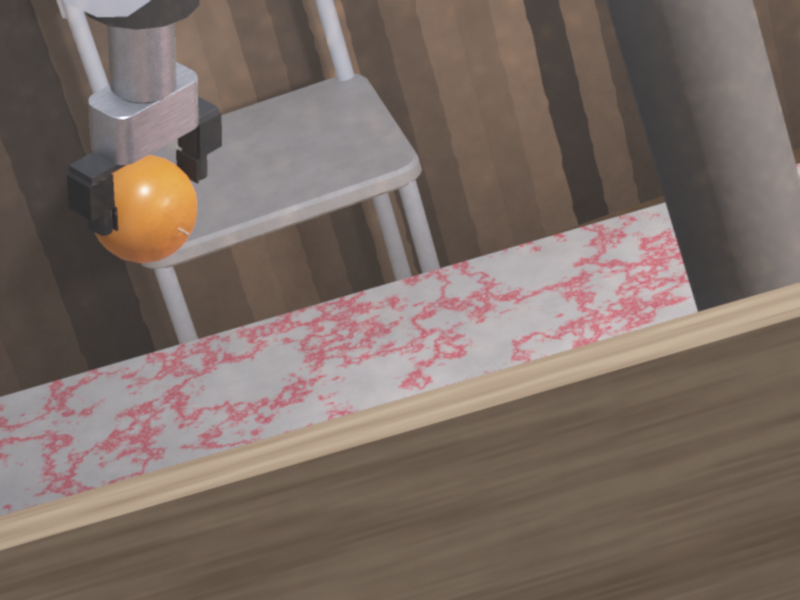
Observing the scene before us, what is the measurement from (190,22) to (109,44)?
217.8cm

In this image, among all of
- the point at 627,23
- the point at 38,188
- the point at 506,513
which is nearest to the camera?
the point at 506,513

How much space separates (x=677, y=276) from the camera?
74.94 inches

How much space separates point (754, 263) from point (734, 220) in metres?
0.032

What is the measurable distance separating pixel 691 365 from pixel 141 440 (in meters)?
1.220

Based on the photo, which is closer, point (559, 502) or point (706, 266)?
point (559, 502)

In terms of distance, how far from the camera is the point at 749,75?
1335 mm

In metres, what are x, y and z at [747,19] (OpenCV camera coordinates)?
(0.203, -0.164, 1.328)

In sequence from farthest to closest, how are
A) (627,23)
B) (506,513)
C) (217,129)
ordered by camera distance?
(217,129)
(627,23)
(506,513)

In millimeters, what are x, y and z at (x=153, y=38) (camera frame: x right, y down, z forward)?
(-166, -176, 1527)

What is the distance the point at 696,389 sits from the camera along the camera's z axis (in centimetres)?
71.9

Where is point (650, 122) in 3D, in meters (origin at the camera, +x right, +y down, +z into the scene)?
(0.150, -0.106, 1.360)

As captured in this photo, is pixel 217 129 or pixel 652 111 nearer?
pixel 652 111

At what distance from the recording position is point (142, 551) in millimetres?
718

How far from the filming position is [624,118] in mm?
3961

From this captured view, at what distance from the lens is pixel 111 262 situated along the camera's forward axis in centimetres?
384.6

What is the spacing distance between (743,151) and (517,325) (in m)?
0.572

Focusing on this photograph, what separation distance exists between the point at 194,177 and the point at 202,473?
3.107 feet

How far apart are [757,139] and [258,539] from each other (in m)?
0.699

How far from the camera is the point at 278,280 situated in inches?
154.96

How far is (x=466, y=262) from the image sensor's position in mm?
2017

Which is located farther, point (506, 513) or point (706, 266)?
point (706, 266)

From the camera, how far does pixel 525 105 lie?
3.905 m
